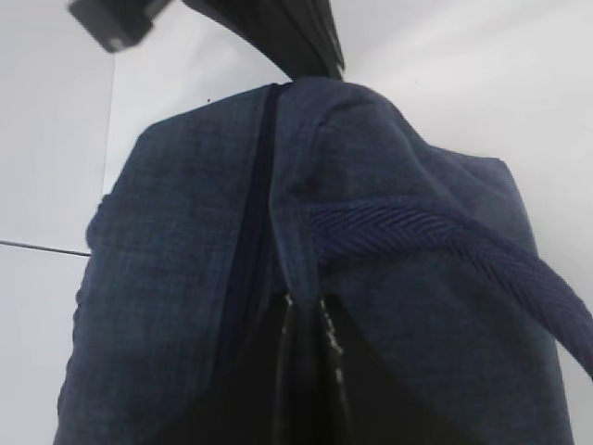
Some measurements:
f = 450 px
(1) What's the camera's distance to pixel (523,67)?
Solution: 10.2 inches
(2) Need depth of pixel (561,186) from the camera.
Solution: 9.1 inches
(3) Distance of pixel (425,70) from the lens?
Solution: 11.7 inches
(4) Please tell me the depth of pixel (561,96) as seen from the camera.
Solution: 9.6 inches
